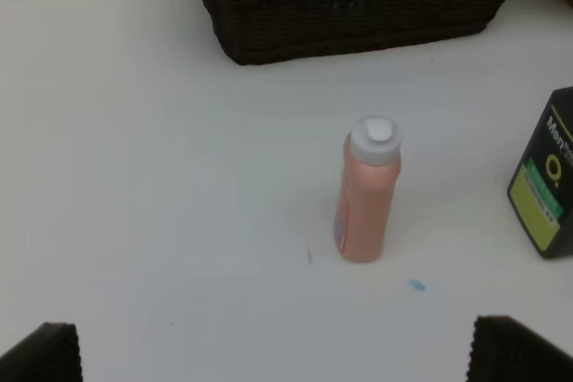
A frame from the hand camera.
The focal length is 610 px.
[request] Does the pink bottle @ (373, 146) surpass 2 inches in width?
Options: No | Yes
[reply] No
